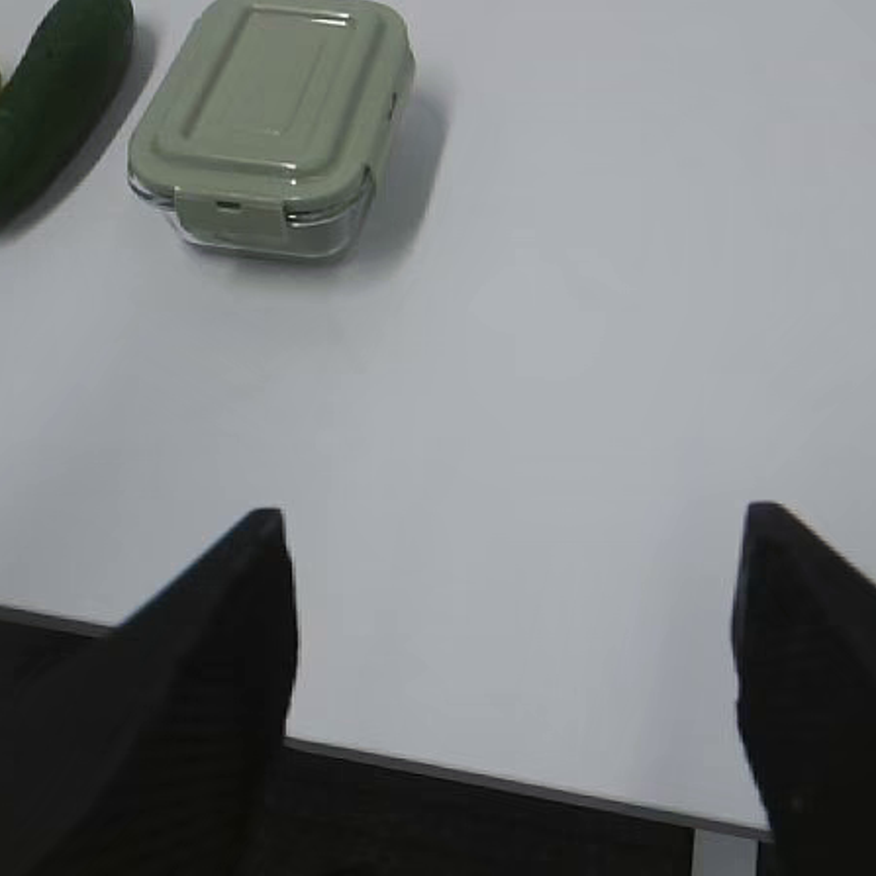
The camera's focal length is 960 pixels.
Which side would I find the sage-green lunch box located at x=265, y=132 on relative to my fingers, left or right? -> left
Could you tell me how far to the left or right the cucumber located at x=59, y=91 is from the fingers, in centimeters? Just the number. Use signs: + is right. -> -20.6
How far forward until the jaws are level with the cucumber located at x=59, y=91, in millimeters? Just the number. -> 380
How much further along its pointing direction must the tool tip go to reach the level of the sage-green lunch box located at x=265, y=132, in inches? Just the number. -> 12.6
